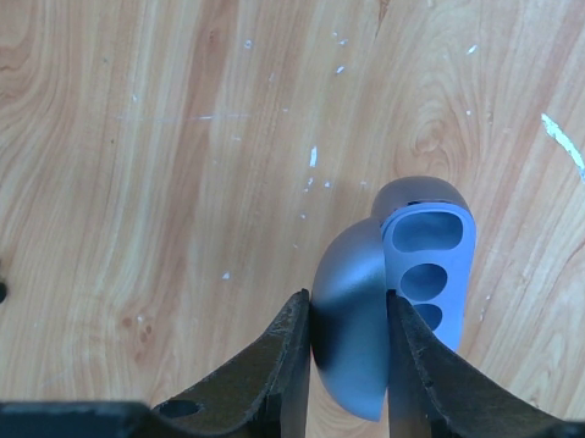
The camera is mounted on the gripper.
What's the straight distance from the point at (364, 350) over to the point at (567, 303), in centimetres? 14.1 centimetres.
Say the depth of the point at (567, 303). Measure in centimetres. 22.2 centimetres.
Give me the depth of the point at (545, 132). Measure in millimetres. 210 millimetres.
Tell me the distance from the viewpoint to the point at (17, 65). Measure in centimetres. 25.3 centimetres.
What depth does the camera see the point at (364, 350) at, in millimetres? 127 millimetres.
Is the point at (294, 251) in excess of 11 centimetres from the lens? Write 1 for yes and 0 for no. 1
